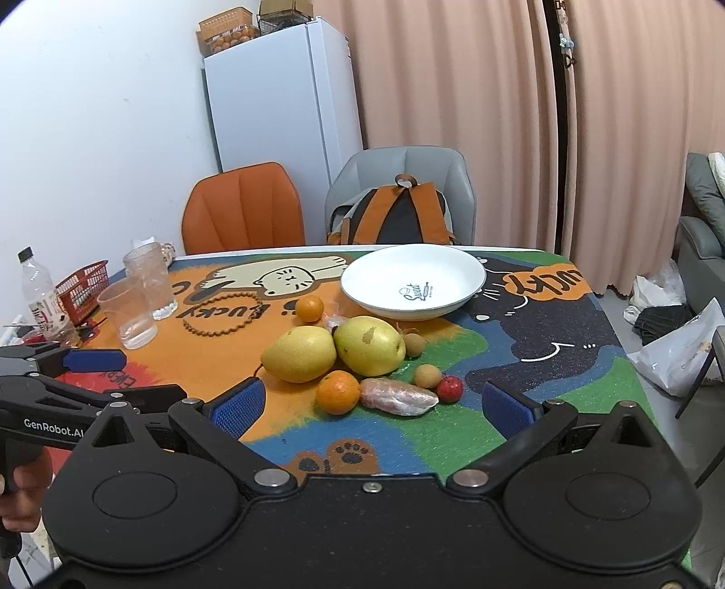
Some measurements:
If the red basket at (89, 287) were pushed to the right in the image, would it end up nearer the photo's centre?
Yes
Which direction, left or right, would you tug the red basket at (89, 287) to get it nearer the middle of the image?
Right
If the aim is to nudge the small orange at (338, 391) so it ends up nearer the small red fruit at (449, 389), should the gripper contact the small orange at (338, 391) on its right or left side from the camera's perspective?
Left
